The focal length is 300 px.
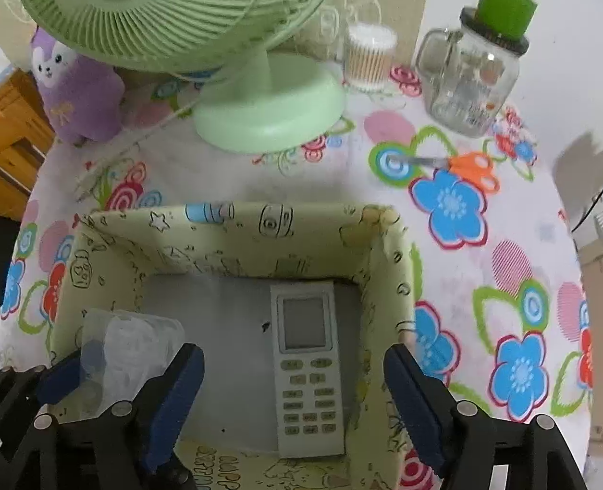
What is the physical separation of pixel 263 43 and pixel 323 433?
0.857ft

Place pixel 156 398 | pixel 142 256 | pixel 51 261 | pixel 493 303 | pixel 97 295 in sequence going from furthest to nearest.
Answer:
pixel 51 261 → pixel 493 303 → pixel 142 256 → pixel 97 295 → pixel 156 398

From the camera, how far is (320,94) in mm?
292

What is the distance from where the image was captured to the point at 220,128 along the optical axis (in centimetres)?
28.6

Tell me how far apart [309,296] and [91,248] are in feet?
0.497

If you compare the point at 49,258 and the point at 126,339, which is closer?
the point at 126,339

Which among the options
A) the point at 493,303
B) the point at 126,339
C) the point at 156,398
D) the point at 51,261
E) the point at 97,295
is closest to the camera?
the point at 156,398

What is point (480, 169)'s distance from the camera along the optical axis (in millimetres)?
274

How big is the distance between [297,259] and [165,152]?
22.1 cm

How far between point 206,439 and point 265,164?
247mm

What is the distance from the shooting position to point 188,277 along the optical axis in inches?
8.88

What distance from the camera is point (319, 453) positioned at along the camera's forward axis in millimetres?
159

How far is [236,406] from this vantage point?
190 millimetres

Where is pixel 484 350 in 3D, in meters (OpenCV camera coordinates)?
(0.155, 0.085, 0.203)

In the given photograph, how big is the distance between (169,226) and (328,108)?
0.220 metres

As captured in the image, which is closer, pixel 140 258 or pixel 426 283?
pixel 140 258

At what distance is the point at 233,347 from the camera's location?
0.683 feet

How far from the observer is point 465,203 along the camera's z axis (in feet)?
0.844

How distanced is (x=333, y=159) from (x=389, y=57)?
0.486 feet

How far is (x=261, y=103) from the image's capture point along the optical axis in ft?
0.935

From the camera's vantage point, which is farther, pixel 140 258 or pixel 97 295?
pixel 140 258

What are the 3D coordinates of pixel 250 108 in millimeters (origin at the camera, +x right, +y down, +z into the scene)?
(-52, -143, 284)

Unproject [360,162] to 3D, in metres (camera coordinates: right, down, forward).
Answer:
(0.057, -0.081, 0.277)
